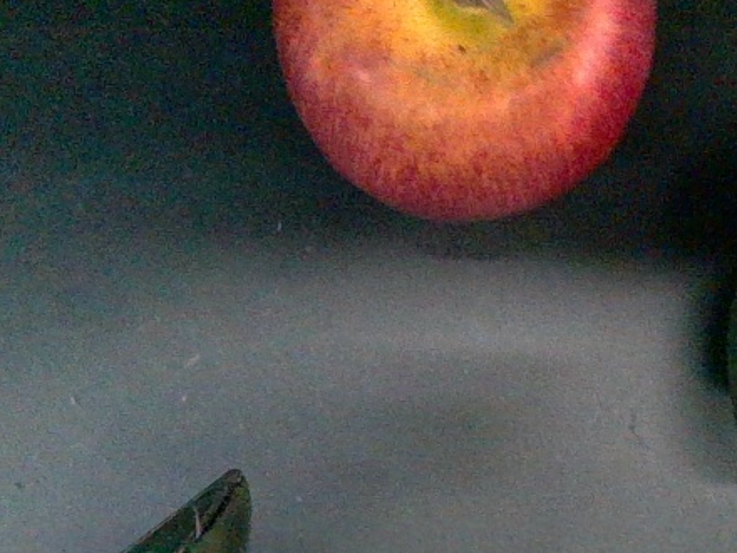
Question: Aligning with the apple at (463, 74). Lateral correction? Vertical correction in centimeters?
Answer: left: 0.9 and up: 5.4

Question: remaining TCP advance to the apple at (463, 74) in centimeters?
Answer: 4.5

